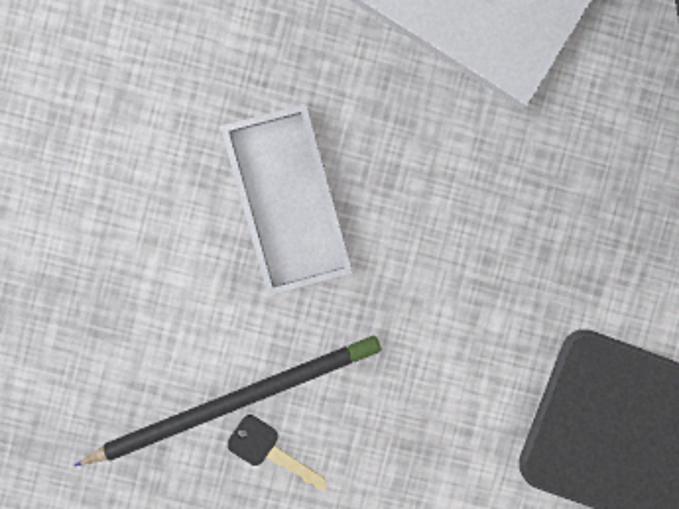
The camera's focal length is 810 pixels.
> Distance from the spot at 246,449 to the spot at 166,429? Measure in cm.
3.5
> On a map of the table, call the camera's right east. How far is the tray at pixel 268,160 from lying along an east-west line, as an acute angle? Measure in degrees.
75
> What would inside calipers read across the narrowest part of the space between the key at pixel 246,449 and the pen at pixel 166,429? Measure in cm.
0.5
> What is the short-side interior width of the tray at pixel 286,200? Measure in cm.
3.1
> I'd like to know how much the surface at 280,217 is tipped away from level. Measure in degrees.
0
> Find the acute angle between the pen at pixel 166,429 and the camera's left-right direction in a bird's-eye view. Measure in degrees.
22
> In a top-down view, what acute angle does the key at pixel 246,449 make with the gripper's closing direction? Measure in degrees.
37
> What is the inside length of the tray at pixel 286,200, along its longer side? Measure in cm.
6.9
